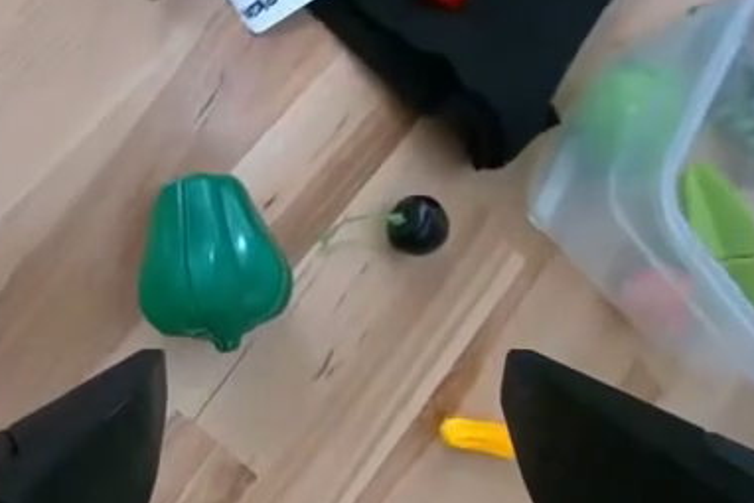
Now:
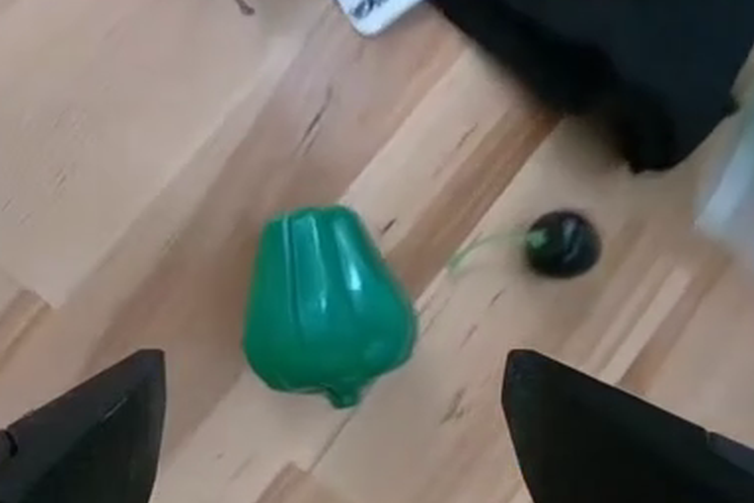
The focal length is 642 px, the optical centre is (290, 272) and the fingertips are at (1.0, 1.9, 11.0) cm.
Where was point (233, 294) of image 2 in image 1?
[131, 248]
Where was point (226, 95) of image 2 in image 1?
[130, 72]
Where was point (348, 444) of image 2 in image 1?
[230, 395]
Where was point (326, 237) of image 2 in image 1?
[216, 200]
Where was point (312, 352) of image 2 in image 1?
[200, 297]
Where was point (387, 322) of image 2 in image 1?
[267, 275]
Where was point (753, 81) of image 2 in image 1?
[570, 102]
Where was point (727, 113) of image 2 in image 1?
[550, 125]
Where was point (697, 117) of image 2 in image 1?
[524, 124]
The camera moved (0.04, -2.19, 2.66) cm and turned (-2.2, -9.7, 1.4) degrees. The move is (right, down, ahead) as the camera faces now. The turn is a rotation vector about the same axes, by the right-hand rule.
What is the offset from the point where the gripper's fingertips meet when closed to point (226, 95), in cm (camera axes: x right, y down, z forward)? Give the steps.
Match in image 1: (130, 72)
Lens distortion: small
Without the rotation = (130, 72) rotated by (2.2, 9.7, -1.4) degrees = (236, 53)
Parallax in y = 53 − 95 = -42 px
Pixels from centre = 53 − 272 = -219 px
Depth = (focal length × move down − pixels from centre × move ahead) ÷ parallax = (642 × (-2.19) − (-219) × 2.66) ÷ (-42) = (-1405.98 − (-582.54)) ÷ (-42) = -823.44 ÷ (-42) = 19.6 cm
Right of the camera = (x − centre x) × depth ÷ focal length = (226 − 290) × 19.6 ÷ 642 = -2.0 cm
Down from the camera = (y − centre y) × depth ÷ focal length = (95 − 272) × 19.6 ÷ 642 = -5.4 cm
Offset = (right, down, depth) − fingertips = (-2.0, -5.4, 19.6) − (1.0, 1.9, 11.0) = (-3.0, -7.3, 8.6) cm
Would closing now pinch that exact spot? no
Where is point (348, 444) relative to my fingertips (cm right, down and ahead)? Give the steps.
Match in image 1: (230, 395)
Lens distortion: small
Without the rotation = (230, 395) rotated by (2.2, 9.7, -1.4) degrees = (342, 370)
Parallax in y = 370 − 444 = -74 px
Pixels from centre = 370 − 272 = 98 px
Depth = (focal length × move down − pixels from centre × move ahead) ÷ parallax = (642 × (-2.19) − 98 × 2.66) ÷ (-74) = (-1405.98 − 260.68) ÷ (-74) = -1666.66 ÷ (-74) = 22.5 cm
Right of the camera = (x − centre x) × depth ÷ focal length = (348 − 290) × 22.5 ÷ 642 = 2.0 cm
Down from the camera = (y − centre y) × depth ÷ focal length = (444 − 272) × 22.5 ÷ 642 = 6.0 cm
Offset = (right, down, depth) − fingertips = (2.0, 6.0, 22.5) − (1.0, 1.9, 11.0) = (1.0, 4.1, 11.5) cm
Would closing now pinch that exact spot? no
